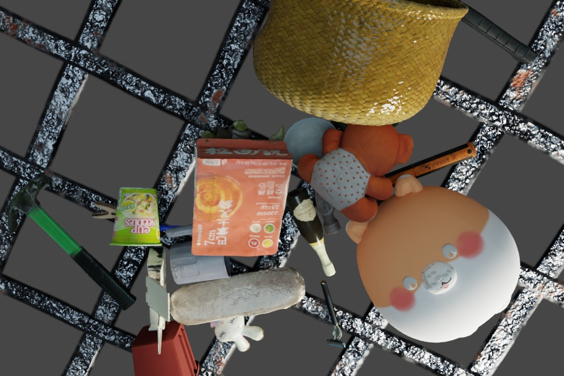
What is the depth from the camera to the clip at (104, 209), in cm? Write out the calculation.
Edge pixels: (92, 214), (115, 214)
Physical size parallel to the image plane ≈ 4.6 cm
Size in the image = 115 - 92 = 23 px
Focal length ≈ 560 px
Depth = focal length · physical size / size in the image = 560 · 4.6 / 23 = 112.0 cm
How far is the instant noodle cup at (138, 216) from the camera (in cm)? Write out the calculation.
Edge pixels: (135, 187), (135, 246)
Physical size parallel to the image plane ≈ 11.1 cm
Size in the image = 246 - 187 = 59 px
Depth = focal length · physical size / size in the image = 560 · 11.1 / 59 = 105.4 cm
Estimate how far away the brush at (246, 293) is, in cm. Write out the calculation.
Edge pixels: (170, 307), (305, 285)
Physical size parallel to the image plane ≈ 27.0 cm
Size in the image = √((305 - 170)² + (307 - 285)²) = 137 px
Depth = focal length · physical size / size in the image = 560 · 27.0 / 137 = 110.4 cm
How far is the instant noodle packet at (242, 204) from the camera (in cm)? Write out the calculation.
Edge pixels: (242, 138), (242, 256)
Physical size parallel to the image plane ≈ 20.9 cm
Size in the image = 256 - 138 = 118 px
Depth = focal length · physical size / size in the image = 560 · 20.9 / 118 = 99.2 cm
